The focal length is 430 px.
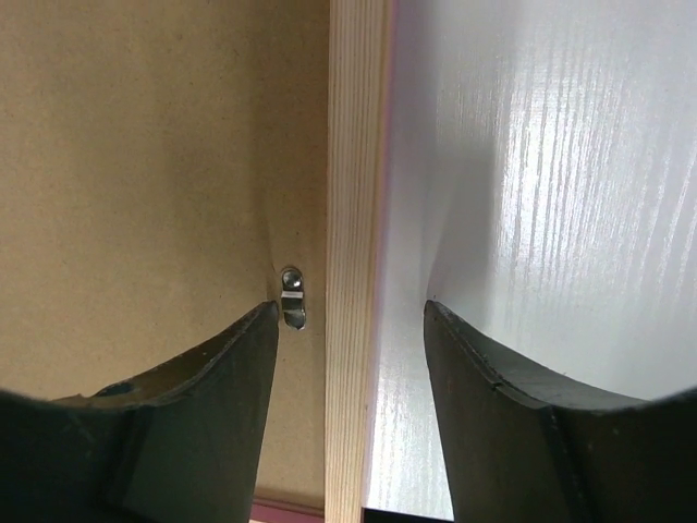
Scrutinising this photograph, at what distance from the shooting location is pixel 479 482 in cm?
8.5

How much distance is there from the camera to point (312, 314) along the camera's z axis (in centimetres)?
15.6

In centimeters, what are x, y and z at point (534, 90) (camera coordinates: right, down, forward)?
(5.3, -4.8, 11.9)

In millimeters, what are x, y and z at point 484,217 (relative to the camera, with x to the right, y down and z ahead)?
(43, -13, 133)

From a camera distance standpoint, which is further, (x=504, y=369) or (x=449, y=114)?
(x=449, y=114)

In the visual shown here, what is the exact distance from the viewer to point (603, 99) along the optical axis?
117 millimetres

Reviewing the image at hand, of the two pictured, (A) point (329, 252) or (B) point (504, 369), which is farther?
(A) point (329, 252)

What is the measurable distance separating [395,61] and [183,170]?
7.9cm

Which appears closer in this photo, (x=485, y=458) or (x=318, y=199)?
(x=485, y=458)

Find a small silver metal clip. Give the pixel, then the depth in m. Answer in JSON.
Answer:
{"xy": [292, 296], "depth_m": 0.155}

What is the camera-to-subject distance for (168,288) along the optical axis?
0.536 ft

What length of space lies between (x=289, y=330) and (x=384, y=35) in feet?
0.338

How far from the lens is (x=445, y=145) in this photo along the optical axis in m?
0.125

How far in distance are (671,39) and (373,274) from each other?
0.332 ft

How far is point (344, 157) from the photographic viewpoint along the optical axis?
124 mm

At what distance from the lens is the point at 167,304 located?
16.6 cm

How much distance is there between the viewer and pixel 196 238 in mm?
153

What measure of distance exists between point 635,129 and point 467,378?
0.087 m
